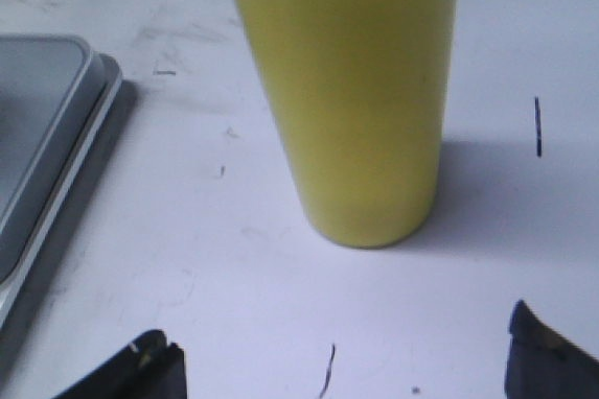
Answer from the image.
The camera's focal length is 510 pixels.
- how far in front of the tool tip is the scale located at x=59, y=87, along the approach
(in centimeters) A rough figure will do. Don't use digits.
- Seventeen centimetres.
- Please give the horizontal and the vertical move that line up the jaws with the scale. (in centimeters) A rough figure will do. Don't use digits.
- Fourteen centimetres left; four centimetres up.
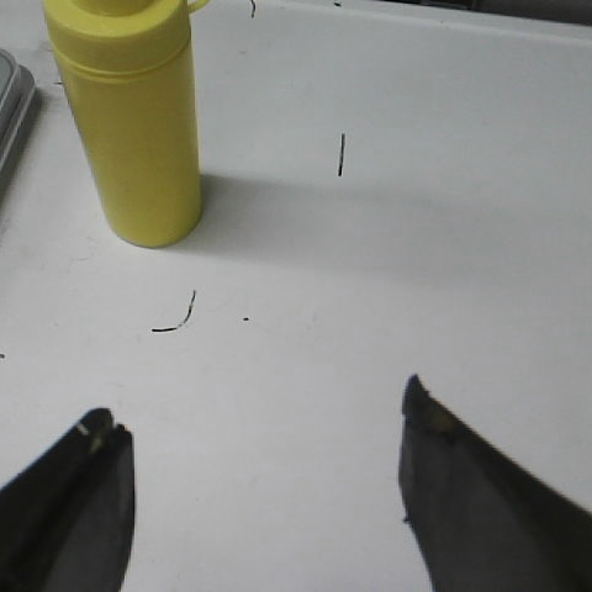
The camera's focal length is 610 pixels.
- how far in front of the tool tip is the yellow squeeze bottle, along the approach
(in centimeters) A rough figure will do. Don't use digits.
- Seventeen centimetres.
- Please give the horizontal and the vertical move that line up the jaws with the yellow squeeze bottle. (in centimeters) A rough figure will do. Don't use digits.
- Six centimetres left; seven centimetres up.
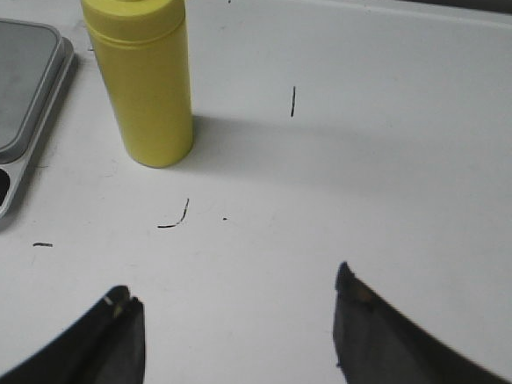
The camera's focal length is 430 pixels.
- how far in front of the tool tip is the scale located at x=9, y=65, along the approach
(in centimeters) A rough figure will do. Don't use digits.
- Thirty centimetres.
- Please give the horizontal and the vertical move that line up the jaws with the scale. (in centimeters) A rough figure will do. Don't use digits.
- Twenty centimetres left; four centimetres up.
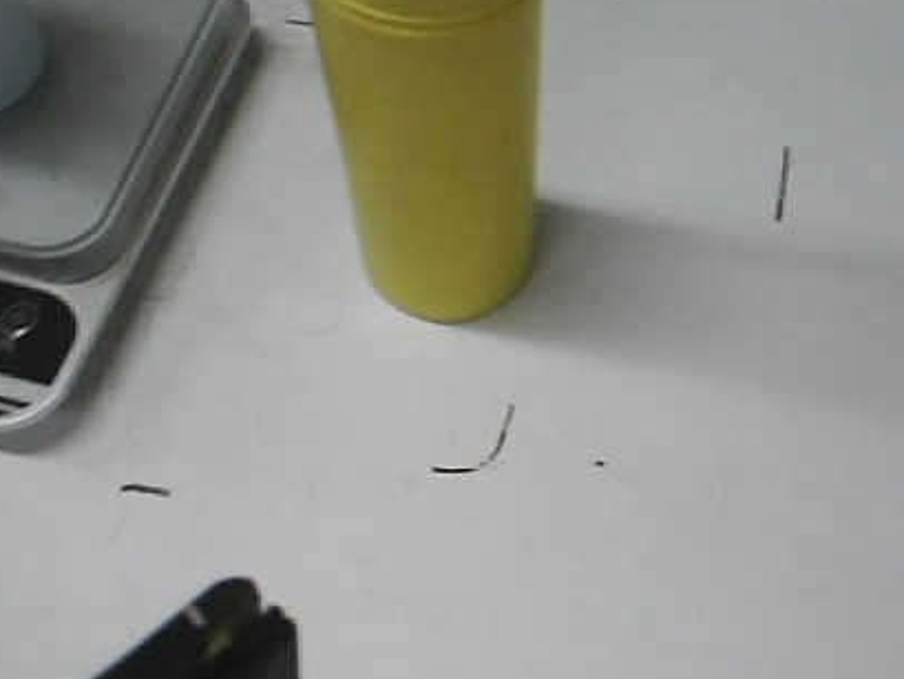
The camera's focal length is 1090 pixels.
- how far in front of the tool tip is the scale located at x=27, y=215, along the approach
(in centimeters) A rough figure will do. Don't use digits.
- Twenty-five centimetres.
